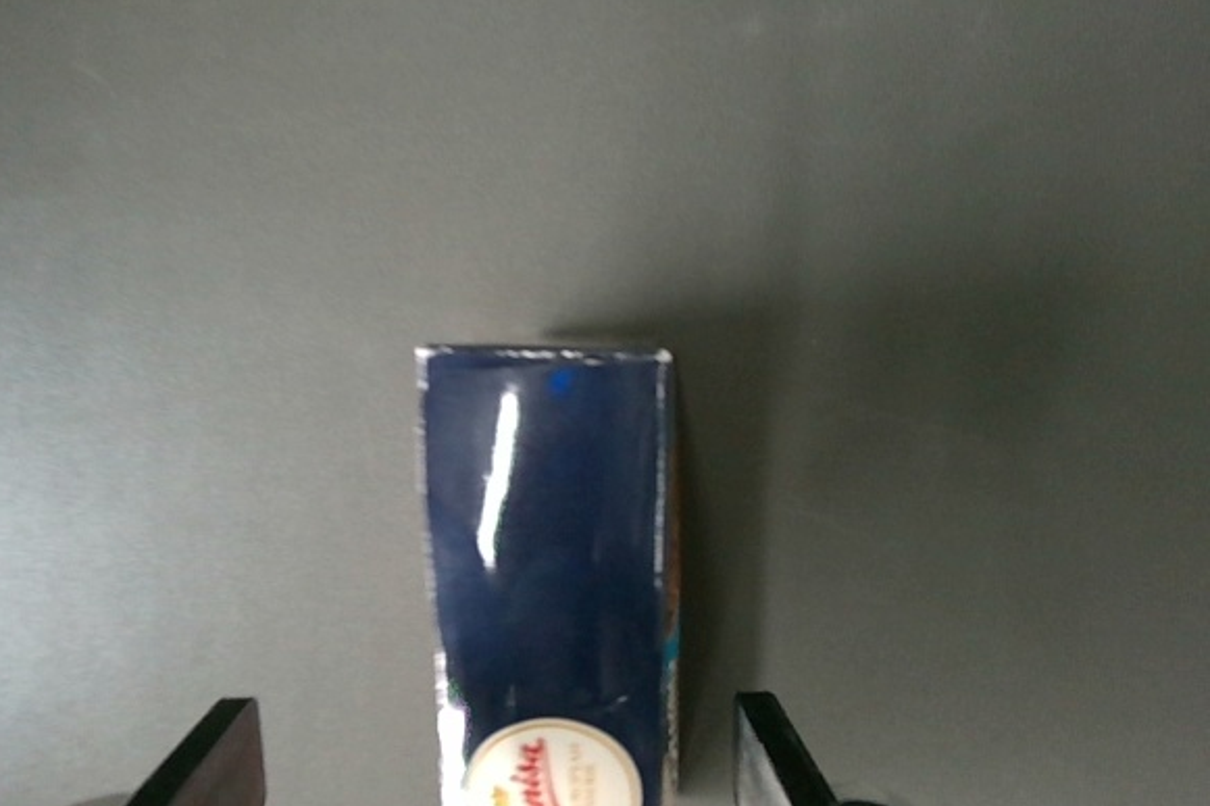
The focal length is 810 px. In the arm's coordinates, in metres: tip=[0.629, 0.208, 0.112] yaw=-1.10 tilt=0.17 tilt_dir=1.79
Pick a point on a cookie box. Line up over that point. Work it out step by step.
Cookie box: at (548, 636)
Where the gripper would land: (499, 674)
Offset right in the image ≈ 0.010 m
Offset up in the image ≈ 0.009 m
Image right, in the arm's axes = (cos(yaw), sin(yaw)) = (cos(-1.10), sin(-1.10)) = (0.454, -0.891)
Image up, in the arm's axes = (-sin(yaw), cos(yaw)) = (0.891, 0.454)
Move = offset right × image right + offset up × image up = 0.010 × (0.454, -0.891) + 0.009 × (0.891, 0.454) = (0.013, -0.005) m
Target = tip + move = (0.629, 0.208) + (0.013, -0.005) = (0.642, 0.203) m
Distance to move = √(0.013² + (-0.005)²) = 0.014 m
Lined up to begin with (within 0.02 m)? 0.014 < 0.02, so yes
